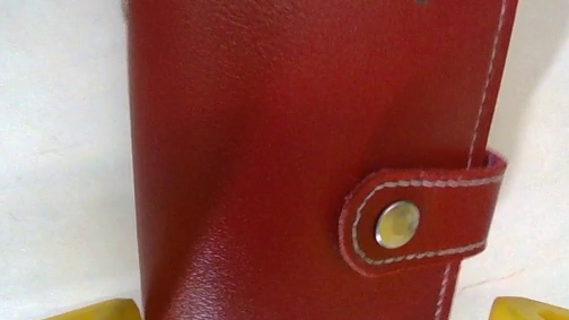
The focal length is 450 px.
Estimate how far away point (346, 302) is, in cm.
9.3
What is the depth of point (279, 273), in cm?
8.6
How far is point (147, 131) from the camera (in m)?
0.078
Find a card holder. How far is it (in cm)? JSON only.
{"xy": [318, 57], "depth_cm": 7.5}
